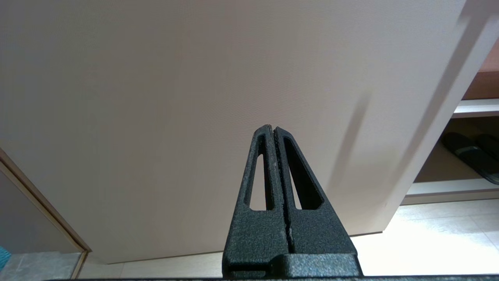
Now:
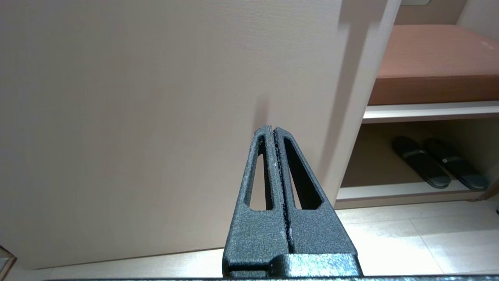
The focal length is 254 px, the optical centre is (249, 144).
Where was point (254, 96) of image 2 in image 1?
[358, 91]
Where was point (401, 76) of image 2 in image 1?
[480, 71]
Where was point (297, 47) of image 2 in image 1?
[412, 42]
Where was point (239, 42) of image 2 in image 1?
[359, 37]
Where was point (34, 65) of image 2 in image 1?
[162, 62]
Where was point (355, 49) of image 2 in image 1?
[467, 44]
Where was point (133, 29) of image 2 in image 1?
[264, 25]
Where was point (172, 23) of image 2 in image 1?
[302, 19]
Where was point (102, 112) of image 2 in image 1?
[212, 108]
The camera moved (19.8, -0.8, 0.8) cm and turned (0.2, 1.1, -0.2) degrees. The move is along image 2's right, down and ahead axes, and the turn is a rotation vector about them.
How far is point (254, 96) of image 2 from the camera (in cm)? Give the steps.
Same point in image 1: (358, 91)
Lens distortion: small
With the camera's turn undone = (358, 91) rotated by (-0.2, -1.1, 0.2) degrees = (352, 93)
Parallax in x = 352 - 254 = 98 px
Pixels from centre = 352 - 249 = 103 px
Depth = (focal length × move right - pixels from centre × move ahead) / parallax = (254 × 19.8 - 103 × 0.8) / 98 = (5029.2 - 82.4) / 98 = 4946.8 / 98 = 50.5 cm
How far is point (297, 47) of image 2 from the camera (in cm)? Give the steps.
Same point in image 1: (412, 42)
Lens distortion: small
With the camera's turn undone = (412, 42) rotated by (-0.2, -1.1, 0.2) degrees = (405, 45)
Parallax in x = 405 - 297 = 108 px
Pixels from centre = 405 - 249 = 156 px
Depth = (focal length × move right - pixels from centre × move ahead) / parallax = (254 × 19.8 - 156 × 0.8) / 108 = (5029.2 - 124.8) / 108 = 4904.4 / 108 = 45.4 cm
